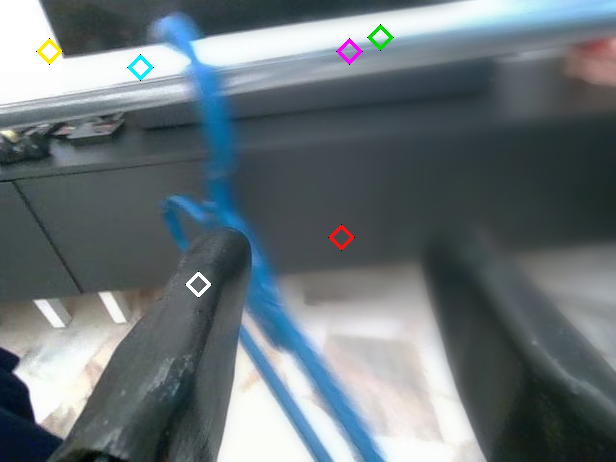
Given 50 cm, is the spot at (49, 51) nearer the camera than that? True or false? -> False
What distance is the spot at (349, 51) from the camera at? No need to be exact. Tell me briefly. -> Approximately 14 cm.
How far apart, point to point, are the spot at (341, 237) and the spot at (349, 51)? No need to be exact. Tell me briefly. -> About 71 cm, straight-line.
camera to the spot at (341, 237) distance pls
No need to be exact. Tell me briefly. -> Roughly 84 cm.
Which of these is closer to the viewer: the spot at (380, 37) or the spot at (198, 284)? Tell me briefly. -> The spot at (198, 284), by the look of it.
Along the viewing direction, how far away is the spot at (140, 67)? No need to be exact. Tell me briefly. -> About 14 cm.
